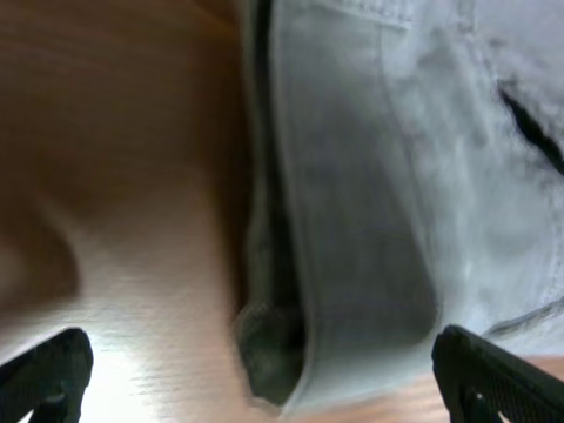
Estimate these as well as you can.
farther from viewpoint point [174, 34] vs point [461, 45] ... point [461, 45]
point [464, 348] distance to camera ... 8.4 cm
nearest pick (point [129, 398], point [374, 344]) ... point [129, 398]
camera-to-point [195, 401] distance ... 13.1 cm
